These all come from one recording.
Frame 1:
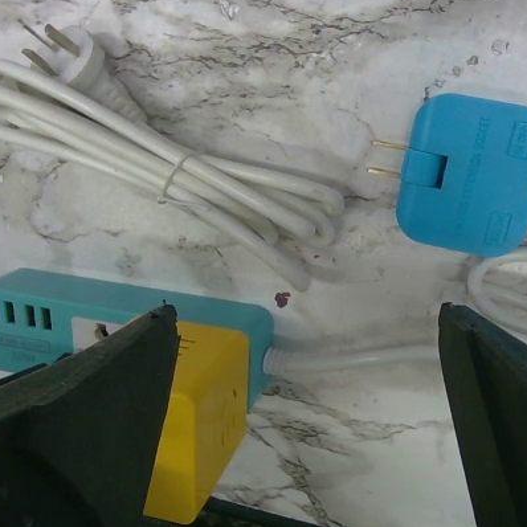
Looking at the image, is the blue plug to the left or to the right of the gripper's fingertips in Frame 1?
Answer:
Right
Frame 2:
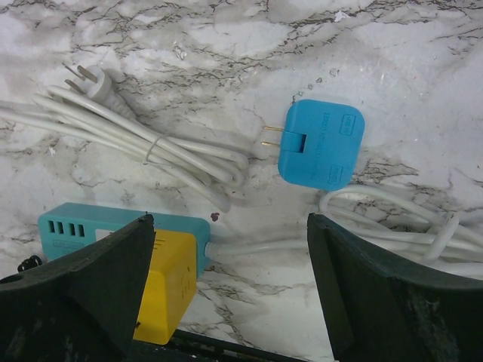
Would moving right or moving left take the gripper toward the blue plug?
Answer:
Right
